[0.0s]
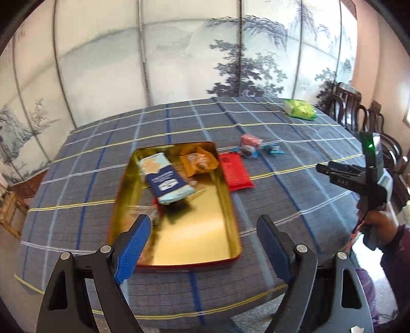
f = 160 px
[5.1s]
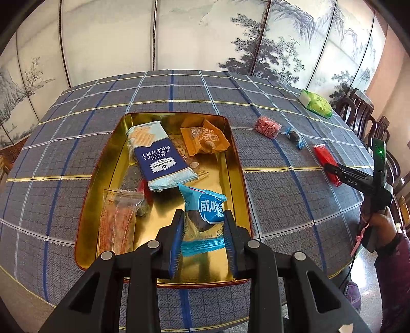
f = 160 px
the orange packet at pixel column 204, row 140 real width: 6 cm
